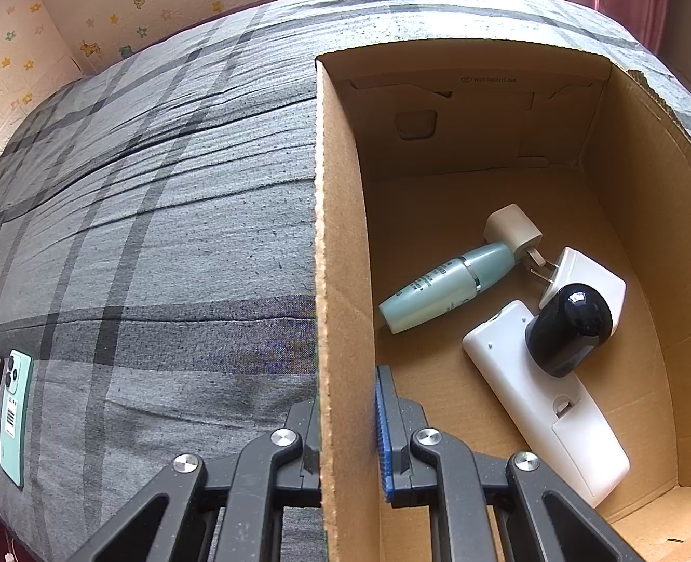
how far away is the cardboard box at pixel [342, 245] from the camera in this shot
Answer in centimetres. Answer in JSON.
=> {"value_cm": 10.8}
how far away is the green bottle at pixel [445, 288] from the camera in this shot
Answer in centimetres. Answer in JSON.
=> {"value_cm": 17.3}
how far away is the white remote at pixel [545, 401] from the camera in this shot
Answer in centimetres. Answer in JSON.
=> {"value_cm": 13.6}
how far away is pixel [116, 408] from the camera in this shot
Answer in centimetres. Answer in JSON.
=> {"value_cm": 18.9}
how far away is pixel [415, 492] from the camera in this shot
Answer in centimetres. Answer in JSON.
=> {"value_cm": 6.4}
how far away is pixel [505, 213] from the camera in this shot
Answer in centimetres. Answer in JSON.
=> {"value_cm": 18.4}
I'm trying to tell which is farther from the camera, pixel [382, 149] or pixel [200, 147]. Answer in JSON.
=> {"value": "pixel [200, 147]"}
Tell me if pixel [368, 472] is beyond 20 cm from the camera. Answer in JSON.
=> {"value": false}
